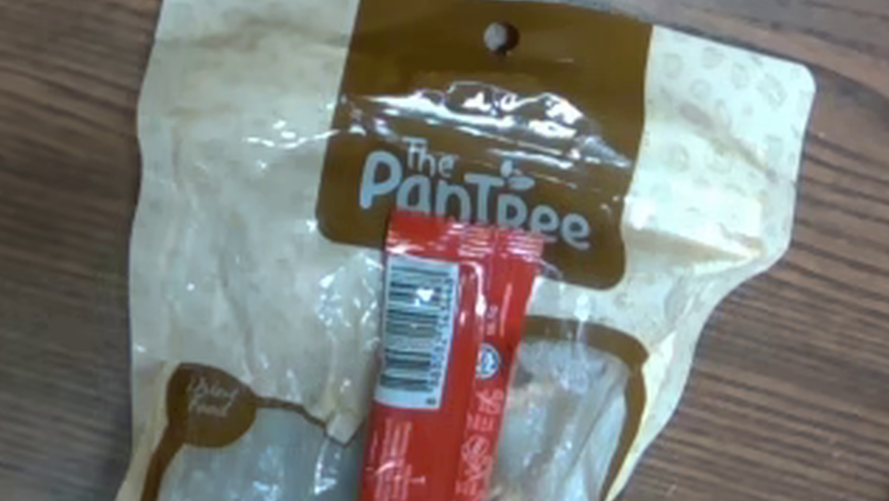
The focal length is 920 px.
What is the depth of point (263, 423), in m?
0.222
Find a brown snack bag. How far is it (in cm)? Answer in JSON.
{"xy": [358, 94], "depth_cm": 20.2}
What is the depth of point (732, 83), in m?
0.216
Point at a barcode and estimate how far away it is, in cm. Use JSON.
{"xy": [420, 280], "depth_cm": 19.6}
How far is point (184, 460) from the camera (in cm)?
22.2
